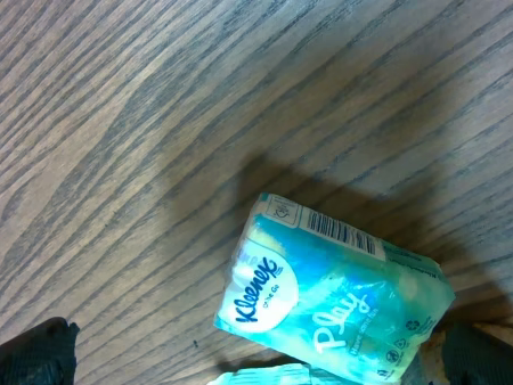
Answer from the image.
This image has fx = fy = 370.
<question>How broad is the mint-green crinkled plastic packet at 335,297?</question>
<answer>Close to 7.4 centimeters.</answer>
